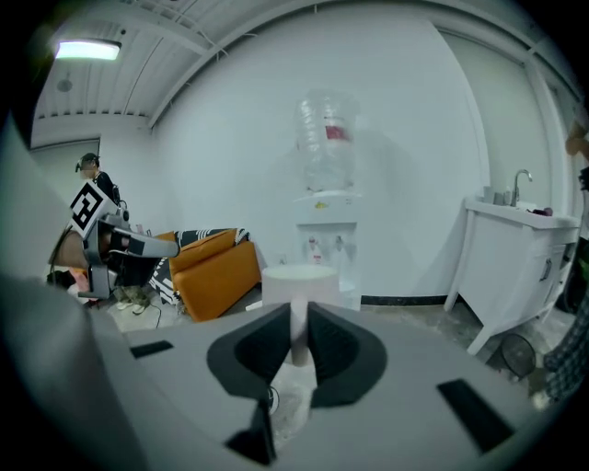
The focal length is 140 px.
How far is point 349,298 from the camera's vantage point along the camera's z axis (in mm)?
630

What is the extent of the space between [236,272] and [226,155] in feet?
3.368

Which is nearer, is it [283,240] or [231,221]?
[283,240]

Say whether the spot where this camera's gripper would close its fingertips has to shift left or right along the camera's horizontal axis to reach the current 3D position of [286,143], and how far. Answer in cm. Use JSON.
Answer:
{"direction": "left", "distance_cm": 6.9}

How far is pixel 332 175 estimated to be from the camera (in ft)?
1.790

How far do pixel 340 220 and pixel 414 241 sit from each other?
2.043 ft

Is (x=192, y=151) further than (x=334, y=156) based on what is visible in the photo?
Yes

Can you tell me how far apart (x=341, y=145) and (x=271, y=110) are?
753 mm

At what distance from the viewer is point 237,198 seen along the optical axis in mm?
1144

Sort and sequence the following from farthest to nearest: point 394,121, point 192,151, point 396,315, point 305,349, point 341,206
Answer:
point 192,151 > point 396,315 > point 394,121 > point 341,206 > point 305,349

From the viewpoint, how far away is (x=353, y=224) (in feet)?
1.633

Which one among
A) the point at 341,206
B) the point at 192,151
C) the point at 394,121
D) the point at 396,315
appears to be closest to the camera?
the point at 341,206

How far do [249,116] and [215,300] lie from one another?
1422mm

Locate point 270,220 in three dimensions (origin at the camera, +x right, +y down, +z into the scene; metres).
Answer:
(-0.217, -0.103, 1.078)

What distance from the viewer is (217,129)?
103.3cm

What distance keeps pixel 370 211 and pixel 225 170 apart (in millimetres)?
1235

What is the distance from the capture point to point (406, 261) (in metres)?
0.770

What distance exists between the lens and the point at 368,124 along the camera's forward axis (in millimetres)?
652

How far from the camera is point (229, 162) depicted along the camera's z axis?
107.7 centimetres

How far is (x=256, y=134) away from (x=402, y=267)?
142.7 cm

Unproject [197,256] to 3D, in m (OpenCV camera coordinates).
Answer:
(-0.614, 0.140, 0.740)

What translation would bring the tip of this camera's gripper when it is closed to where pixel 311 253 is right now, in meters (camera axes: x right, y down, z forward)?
(0.071, 0.039, 0.524)

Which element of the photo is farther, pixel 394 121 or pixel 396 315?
pixel 396 315

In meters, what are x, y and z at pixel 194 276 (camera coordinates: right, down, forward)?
(-0.614, 0.257, 0.699)

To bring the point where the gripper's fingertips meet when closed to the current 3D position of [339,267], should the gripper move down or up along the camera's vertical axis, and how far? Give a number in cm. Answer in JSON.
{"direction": "down", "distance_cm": 9.7}

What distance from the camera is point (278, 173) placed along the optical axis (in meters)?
0.944

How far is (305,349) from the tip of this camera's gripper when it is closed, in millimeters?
48
